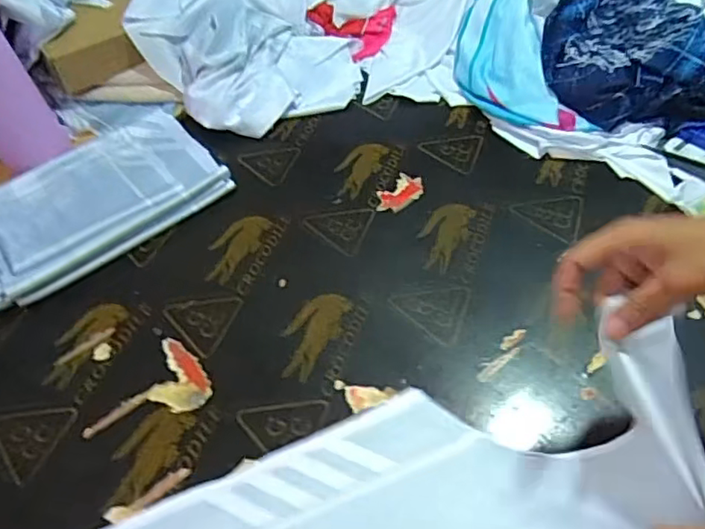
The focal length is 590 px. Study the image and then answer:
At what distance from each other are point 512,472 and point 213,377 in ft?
1.017

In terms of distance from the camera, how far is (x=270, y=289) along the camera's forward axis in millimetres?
702

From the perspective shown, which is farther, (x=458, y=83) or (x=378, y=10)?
(x=378, y=10)

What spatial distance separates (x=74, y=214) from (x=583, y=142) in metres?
0.665

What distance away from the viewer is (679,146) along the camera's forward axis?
28.99 inches

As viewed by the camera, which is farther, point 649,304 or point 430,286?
point 430,286

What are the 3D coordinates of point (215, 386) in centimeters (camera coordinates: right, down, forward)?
(-14.0, 12.2, 63.0)

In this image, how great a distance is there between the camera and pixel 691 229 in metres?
0.404

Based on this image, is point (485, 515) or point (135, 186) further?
point (135, 186)

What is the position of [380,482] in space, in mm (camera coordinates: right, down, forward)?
(26, 192, 549)

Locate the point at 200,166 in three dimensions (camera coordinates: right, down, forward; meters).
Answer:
(-0.210, -0.137, 0.825)

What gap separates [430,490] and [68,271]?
48.5 cm

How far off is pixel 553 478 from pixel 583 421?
0.076 metres

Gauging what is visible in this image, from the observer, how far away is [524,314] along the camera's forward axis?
0.627 metres

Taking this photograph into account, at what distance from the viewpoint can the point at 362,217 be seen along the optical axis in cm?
74.6

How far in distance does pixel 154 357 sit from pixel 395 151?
403 millimetres

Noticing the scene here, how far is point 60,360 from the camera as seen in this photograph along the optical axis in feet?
2.198

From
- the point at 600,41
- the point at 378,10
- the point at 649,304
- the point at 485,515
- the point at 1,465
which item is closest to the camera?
the point at 649,304

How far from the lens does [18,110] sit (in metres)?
0.800

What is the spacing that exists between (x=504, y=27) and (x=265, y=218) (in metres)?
0.447

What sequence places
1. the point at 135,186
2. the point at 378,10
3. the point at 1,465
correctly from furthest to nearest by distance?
the point at 378,10 > the point at 135,186 > the point at 1,465

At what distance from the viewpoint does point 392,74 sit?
91.7 centimetres

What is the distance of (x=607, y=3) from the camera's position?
0.715 m
